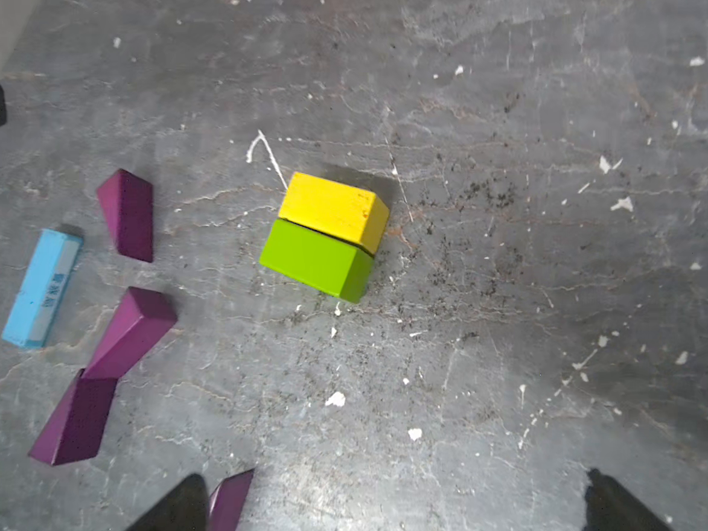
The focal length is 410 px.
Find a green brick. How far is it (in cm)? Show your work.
Location: (303, 254)
Edge pixels: (267, 240), (366, 280)
Apparent size = √((366 - 267)² + (280 - 240)²) = 107 px
Physical size ≈ 6.5 cm
Distance = focal length × physical size / apparent size = 410 × 6.5 / 107 = 24.9 cm
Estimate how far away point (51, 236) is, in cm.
32.5
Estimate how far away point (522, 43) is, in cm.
26.7
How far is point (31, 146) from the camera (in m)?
0.379
